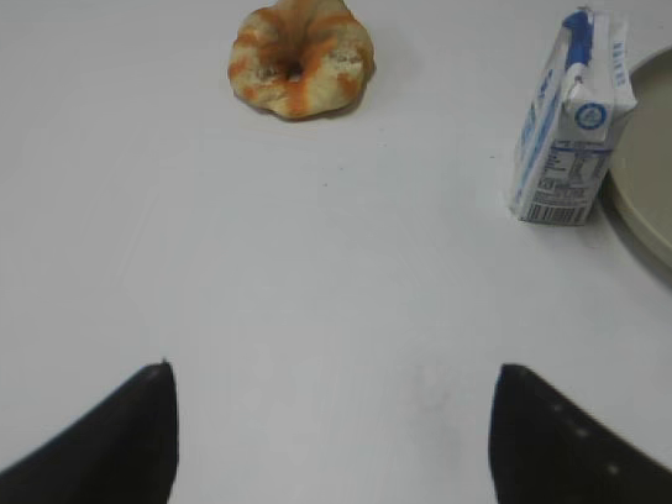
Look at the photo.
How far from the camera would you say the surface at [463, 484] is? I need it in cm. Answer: About 27.9 centimetres
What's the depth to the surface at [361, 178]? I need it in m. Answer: About 0.377 metres
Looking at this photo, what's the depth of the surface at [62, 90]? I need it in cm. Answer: About 43.4 centimetres
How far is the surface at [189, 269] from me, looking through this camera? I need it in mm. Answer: About 347 millimetres
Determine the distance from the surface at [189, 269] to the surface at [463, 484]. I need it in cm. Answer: About 18.4 centimetres
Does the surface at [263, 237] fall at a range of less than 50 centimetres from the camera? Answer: Yes
